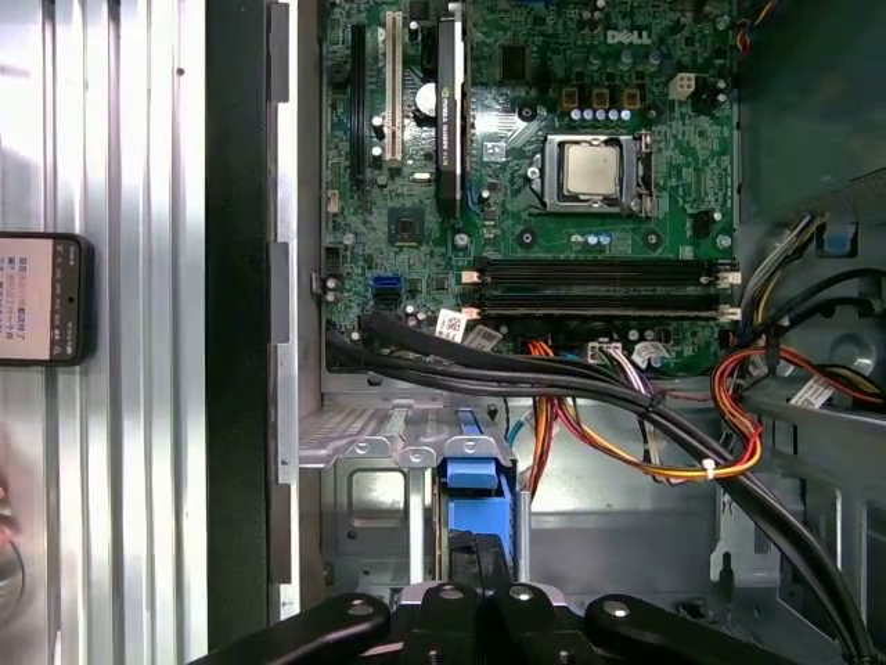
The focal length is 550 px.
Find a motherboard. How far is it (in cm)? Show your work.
Position in the image: (554, 166)
Edges: (324, 187), (734, 187)
Span in pixels = 734 - 324 = 410 px
Physical span ~ 24.4 cm
Depth = focal length * physical span / span in pixels = 550 * 24.4 / 410 = 32.7 cm
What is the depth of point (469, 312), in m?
0.305
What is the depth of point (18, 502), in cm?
33.8
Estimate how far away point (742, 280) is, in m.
0.335
